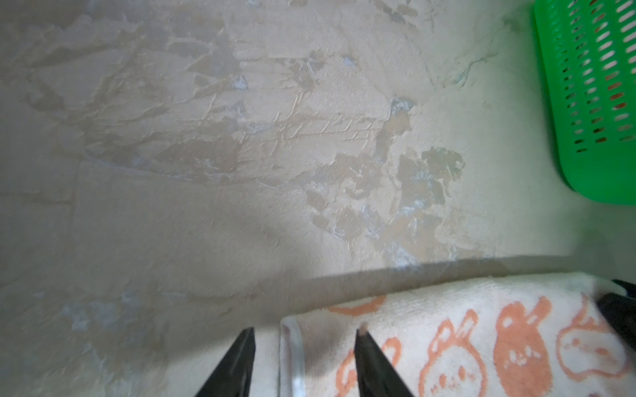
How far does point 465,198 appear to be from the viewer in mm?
165

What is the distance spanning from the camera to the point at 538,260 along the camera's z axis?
175 millimetres

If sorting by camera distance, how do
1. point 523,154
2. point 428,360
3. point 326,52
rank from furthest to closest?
point 523,154 > point 326,52 > point 428,360

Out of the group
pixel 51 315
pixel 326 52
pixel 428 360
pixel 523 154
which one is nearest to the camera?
pixel 51 315

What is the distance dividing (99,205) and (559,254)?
12.50 inches

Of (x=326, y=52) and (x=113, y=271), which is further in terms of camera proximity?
(x=326, y=52)

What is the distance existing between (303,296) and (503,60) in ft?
0.83

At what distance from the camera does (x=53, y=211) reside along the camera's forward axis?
102mm

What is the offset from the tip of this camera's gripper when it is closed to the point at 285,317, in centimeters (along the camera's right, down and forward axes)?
(-1.0, 1.3, 2.7)

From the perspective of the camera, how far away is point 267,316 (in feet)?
0.39

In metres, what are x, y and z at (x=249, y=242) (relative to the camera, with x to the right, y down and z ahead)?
(-0.031, 0.026, 0.122)

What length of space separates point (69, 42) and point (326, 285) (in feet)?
0.59

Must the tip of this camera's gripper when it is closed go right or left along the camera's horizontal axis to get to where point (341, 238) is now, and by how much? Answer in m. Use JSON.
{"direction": "right", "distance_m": 0.022}

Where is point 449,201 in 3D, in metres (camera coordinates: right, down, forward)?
(0.104, 0.006, 0.161)

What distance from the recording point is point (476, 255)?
160 millimetres

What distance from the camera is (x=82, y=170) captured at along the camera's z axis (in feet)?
0.35

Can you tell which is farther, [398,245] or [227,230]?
[398,245]

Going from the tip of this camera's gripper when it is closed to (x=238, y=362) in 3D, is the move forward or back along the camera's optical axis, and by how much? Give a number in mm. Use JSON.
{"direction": "back", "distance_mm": 23}

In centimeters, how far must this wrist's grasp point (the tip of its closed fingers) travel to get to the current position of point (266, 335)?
3.6

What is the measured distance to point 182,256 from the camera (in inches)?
4.43

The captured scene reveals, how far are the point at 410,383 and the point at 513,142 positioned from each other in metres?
0.19

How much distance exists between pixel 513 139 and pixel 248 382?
0.25 metres

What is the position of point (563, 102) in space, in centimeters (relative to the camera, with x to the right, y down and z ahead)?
(21.6, -7.0, 18.6)

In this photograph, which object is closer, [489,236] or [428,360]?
[428,360]

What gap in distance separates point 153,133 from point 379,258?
0.14 m

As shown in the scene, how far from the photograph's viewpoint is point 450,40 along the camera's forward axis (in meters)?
0.18

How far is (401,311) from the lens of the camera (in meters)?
0.12
